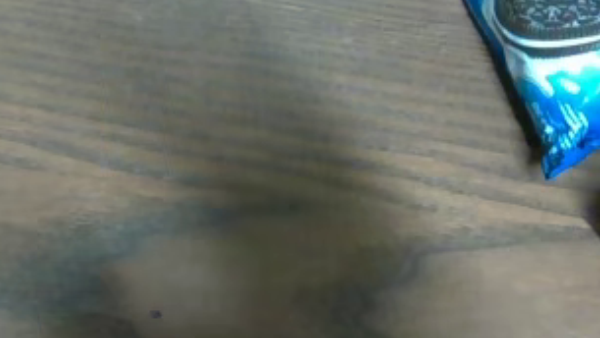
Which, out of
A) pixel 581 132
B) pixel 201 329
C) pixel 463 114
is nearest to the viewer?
pixel 201 329

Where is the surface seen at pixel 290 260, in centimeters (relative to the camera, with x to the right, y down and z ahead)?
(-0.4, 2.9, 20.4)

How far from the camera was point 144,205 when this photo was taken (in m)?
0.203

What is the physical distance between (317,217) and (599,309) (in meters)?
0.094

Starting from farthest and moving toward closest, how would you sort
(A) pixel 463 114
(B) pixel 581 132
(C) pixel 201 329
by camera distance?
(A) pixel 463 114
(B) pixel 581 132
(C) pixel 201 329

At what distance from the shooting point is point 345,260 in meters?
0.207

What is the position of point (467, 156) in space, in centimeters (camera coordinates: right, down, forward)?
(5.7, -0.5, 22.9)

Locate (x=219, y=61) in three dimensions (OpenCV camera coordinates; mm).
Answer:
(-30, -39, 229)

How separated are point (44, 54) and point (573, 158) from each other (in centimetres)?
18.3

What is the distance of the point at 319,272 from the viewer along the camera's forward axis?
20.4 centimetres

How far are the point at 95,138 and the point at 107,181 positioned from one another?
0.016 meters

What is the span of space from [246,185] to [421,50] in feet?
0.284

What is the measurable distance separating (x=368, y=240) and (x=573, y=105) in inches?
3.04

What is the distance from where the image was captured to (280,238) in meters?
0.207

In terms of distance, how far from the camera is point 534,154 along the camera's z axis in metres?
0.234

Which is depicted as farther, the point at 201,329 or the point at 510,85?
the point at 510,85

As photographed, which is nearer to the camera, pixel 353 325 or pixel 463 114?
pixel 353 325

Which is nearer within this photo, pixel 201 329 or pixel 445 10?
pixel 201 329

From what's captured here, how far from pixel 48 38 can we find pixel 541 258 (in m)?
0.186

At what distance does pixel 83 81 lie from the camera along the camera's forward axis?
0.217 m

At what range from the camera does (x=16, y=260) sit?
19.0 cm

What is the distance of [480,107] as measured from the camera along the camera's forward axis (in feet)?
0.781

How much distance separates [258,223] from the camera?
0.207 metres
